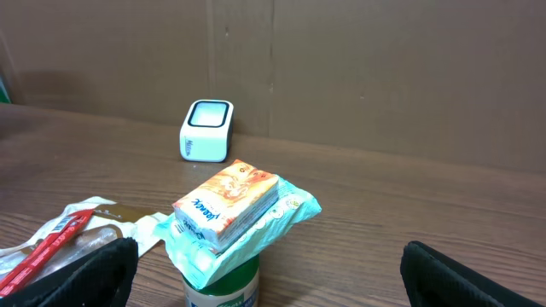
Query: I want to know how far the snack packet near (218, 210) is from the camera. Measure in inches.
Result: 8.0 in
Query: I want to know how far the barcode is from the camera. Measure in inches.
Result: 12.9 in
Query: need distance the barcode near (66, 218) to the snack packet near (218, 210)
Measure in inches.
Result: 9.6 in
